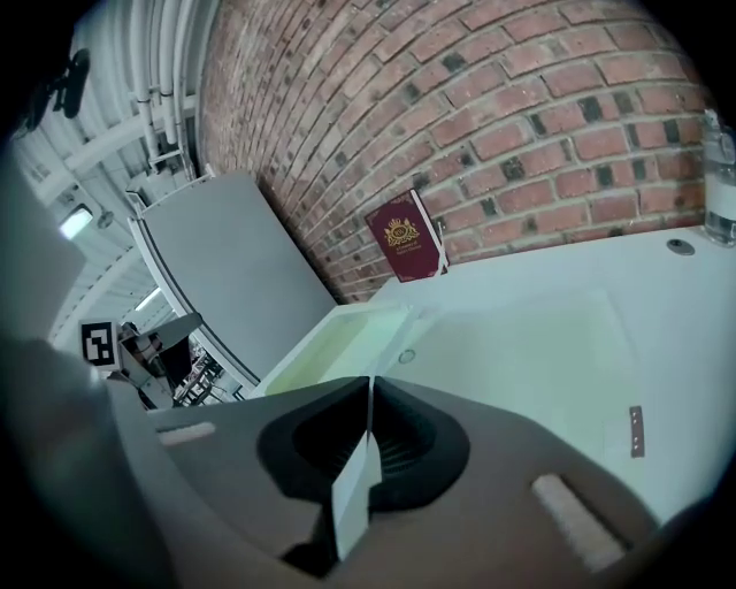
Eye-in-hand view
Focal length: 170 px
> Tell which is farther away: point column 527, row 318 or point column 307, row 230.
Point column 307, row 230.
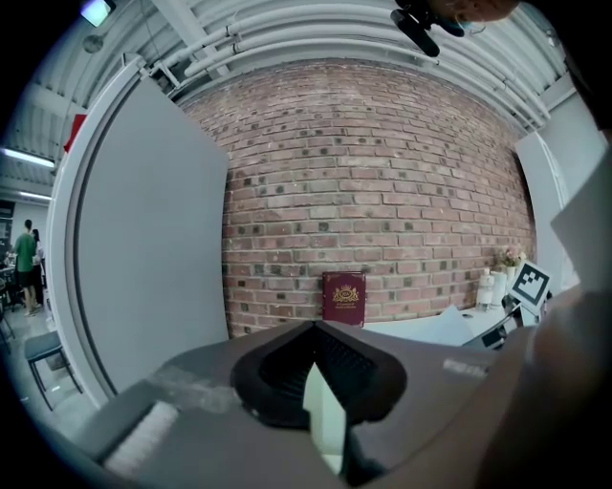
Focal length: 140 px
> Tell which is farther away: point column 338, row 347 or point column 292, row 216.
Point column 292, row 216.
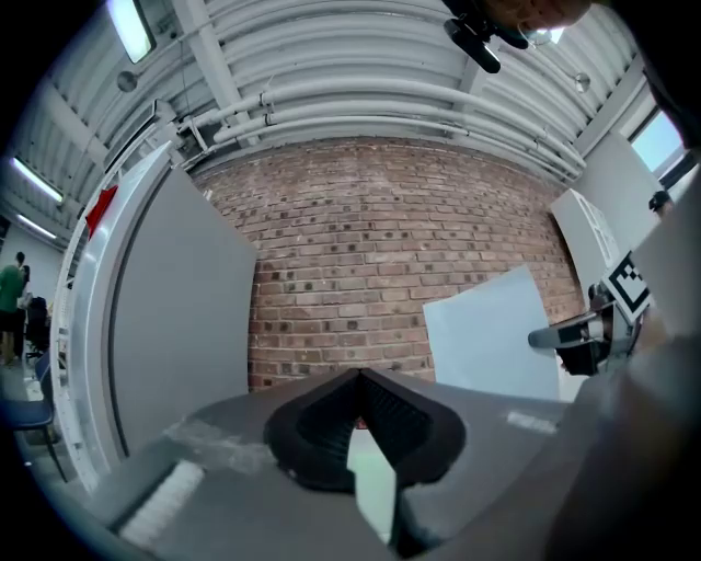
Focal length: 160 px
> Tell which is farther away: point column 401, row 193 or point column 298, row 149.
Point column 298, row 149.
